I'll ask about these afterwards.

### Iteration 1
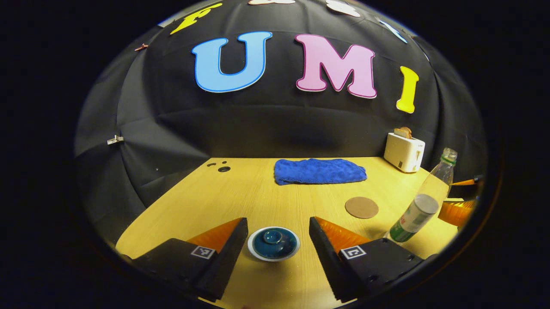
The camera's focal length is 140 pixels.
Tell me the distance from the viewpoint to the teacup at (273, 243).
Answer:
Around 16.9 cm
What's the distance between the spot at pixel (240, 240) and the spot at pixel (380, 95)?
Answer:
Around 69.5 cm

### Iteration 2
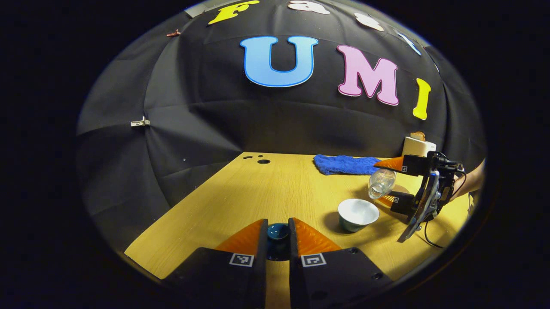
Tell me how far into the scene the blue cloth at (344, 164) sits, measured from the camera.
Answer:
Around 48.5 cm
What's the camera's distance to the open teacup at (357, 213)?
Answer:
Around 21.1 cm
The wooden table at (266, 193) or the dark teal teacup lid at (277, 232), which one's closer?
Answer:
The dark teal teacup lid
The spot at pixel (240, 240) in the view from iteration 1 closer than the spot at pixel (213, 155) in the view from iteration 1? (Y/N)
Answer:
Y
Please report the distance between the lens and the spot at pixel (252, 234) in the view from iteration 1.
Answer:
Around 19.3 cm
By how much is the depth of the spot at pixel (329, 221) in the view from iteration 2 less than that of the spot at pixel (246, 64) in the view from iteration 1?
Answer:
14.7 cm
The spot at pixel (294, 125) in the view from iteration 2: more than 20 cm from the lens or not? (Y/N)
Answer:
Y
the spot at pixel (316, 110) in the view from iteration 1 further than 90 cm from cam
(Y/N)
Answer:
N
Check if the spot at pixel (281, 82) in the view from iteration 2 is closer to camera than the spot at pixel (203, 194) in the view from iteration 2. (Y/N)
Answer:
N
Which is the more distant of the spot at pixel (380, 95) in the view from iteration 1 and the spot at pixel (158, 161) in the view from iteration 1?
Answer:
The spot at pixel (158, 161) in the view from iteration 1
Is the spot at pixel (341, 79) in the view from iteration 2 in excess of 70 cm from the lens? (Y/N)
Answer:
N
